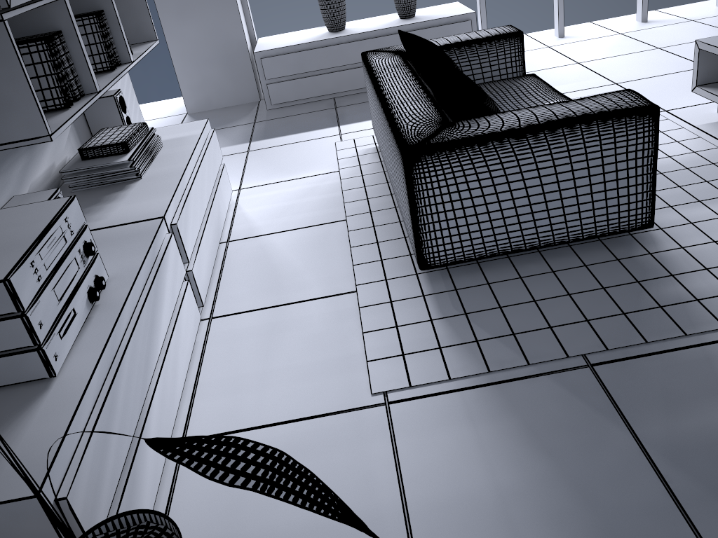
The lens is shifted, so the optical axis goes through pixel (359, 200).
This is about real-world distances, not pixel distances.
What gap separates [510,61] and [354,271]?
5.39 ft

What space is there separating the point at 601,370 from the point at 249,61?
3.84 meters

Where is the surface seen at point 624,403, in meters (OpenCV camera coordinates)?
(0.71, 0.55, 1.66)

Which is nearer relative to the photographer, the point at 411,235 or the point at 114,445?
the point at 114,445

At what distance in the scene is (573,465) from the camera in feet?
4.96

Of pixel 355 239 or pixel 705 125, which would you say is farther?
pixel 705 125

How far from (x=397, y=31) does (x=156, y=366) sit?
3430 millimetres

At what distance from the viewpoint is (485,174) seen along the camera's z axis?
2.12 meters

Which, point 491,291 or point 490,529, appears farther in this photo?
point 491,291

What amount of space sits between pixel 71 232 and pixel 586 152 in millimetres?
1632

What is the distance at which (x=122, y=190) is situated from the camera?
2.44 metres

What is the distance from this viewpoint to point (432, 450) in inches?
64.0

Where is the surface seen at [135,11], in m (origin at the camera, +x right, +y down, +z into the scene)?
(-1.24, -1.05, 3.42)

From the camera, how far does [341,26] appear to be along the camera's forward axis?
187 inches

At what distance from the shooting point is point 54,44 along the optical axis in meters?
2.26

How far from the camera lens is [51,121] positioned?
7.13 feet

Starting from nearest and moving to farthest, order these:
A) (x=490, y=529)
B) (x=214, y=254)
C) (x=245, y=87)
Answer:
(x=490, y=529) → (x=214, y=254) → (x=245, y=87)

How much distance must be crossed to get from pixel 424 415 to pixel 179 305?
2.94 ft

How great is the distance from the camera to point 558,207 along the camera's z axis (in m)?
2.20

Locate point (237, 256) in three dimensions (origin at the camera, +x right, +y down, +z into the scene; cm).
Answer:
(-54, 25, 275)

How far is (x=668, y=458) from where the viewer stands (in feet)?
4.88

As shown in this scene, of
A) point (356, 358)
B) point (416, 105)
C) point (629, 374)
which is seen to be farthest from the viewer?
point (416, 105)

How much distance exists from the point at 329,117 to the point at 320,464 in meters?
2.99
